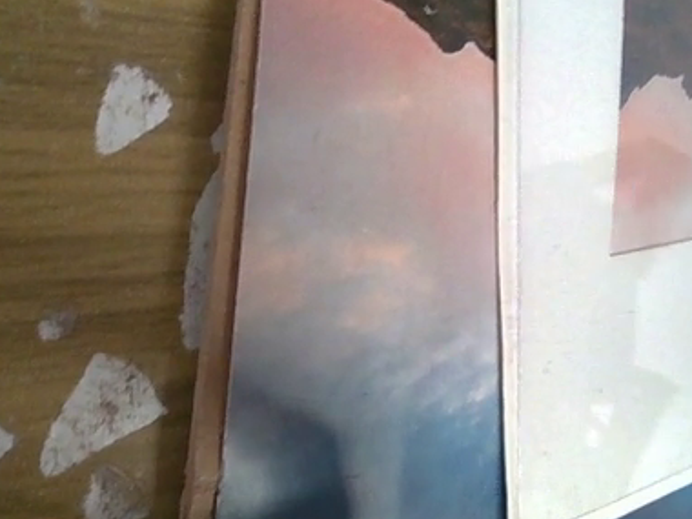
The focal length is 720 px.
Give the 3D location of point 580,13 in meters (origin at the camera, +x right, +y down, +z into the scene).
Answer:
(0.037, -0.038, 0.119)

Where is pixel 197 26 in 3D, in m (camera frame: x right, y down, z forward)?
(-0.019, -0.029, 0.091)

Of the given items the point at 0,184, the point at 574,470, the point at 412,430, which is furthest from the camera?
the point at 574,470

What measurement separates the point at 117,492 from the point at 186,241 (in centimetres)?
3.4

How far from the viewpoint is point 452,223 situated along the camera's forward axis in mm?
109

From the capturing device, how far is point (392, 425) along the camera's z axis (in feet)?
0.34

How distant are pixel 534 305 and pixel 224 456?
5.7 cm

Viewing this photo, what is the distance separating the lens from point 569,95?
120 mm

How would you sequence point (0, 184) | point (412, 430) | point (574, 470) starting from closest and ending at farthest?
point (0, 184)
point (412, 430)
point (574, 470)

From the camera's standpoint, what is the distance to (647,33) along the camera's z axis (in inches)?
5.05

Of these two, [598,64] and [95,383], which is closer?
[95,383]

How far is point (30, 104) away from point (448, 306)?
6.4 centimetres

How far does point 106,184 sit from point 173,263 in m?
0.01

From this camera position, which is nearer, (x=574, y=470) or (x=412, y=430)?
(x=412, y=430)

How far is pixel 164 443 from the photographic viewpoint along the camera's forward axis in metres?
0.09

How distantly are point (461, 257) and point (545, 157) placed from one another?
23mm

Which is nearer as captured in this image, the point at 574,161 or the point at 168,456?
the point at 168,456

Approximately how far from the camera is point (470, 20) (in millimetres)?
108

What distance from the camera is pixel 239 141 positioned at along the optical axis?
3.70 inches

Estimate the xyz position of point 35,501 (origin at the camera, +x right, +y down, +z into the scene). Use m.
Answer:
(-0.039, 0.030, 0.085)

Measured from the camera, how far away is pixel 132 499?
91 mm

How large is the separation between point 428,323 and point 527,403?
0.085 feet

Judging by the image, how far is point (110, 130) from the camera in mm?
87
